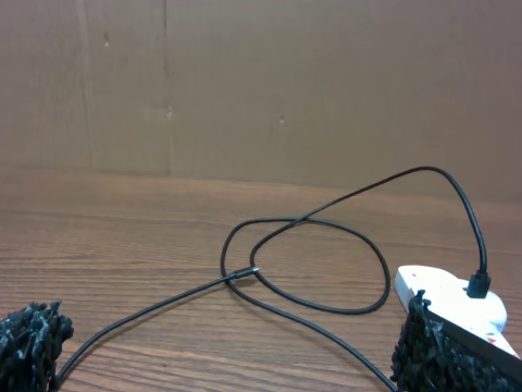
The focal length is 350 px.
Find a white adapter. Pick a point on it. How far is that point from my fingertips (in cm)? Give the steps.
Where the fingertips would meet: at (232, 324), depth ≈ 9.5 cm
White adapter: at (476, 314), depth ≈ 28.0 cm
Ahead = object depth − fingertip depth = 28.0 − 9.5 = 18.5 cm
Right of the fingertips ≈ 19.6 cm
Down from the fingertips ≈ 6.1 cm
Straight-line distance = √(ahead² + right² + down²) = √(18.5² + 19.6² + 6.1²) = 27.6 cm
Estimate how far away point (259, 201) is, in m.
0.57
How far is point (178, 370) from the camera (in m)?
0.29
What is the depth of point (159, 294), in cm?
36.5
